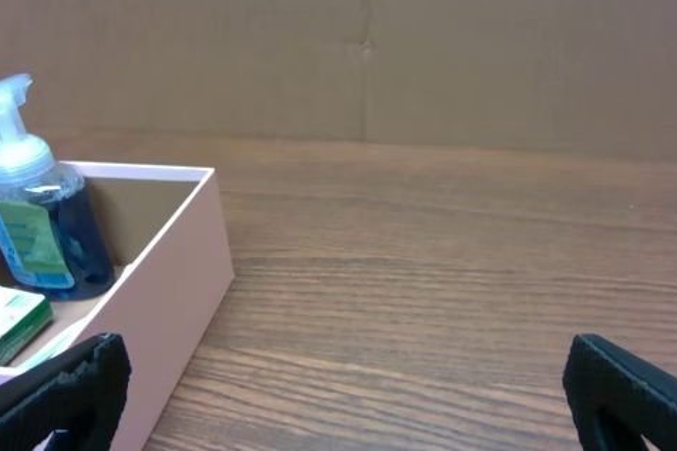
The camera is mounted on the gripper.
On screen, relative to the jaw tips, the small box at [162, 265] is higher.
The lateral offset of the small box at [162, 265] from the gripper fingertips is 106 mm left.
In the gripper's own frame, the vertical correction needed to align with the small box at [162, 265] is 81 mm down.
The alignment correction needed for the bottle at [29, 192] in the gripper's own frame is 223 mm left and 64 mm down.
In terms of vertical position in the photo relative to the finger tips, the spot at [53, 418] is further down.
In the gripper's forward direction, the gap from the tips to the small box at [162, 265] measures 158 mm.
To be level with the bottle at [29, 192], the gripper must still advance 223 mm.
